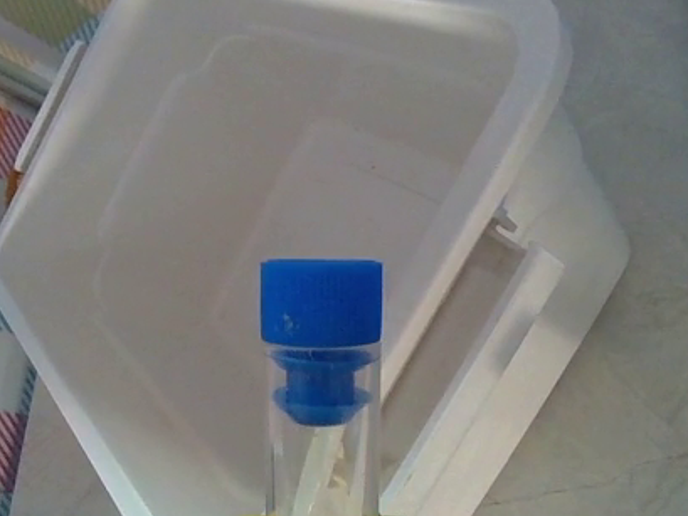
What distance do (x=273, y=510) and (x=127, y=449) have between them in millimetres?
218

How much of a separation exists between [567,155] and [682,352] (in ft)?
0.41

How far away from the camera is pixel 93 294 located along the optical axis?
1.452ft

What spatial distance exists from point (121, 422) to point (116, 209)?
0.20m

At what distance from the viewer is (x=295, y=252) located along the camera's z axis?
487 millimetres

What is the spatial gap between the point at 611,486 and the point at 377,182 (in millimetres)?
242

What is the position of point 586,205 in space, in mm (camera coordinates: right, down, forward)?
(99, -21, 277)

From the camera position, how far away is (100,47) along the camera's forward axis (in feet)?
1.36

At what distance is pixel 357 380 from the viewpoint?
0.08 metres

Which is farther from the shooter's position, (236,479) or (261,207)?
(261,207)

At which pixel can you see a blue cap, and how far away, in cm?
(322, 404), 7.7 cm

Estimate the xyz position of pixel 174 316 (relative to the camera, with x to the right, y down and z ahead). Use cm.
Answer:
(-12.7, 4.4, 48.7)

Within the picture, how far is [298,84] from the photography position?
1.543 ft

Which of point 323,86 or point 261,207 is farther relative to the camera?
point 261,207

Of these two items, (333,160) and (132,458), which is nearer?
(132,458)

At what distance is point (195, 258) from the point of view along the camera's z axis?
0.50m

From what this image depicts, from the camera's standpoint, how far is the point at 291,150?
0.52m

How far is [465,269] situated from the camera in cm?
20.5
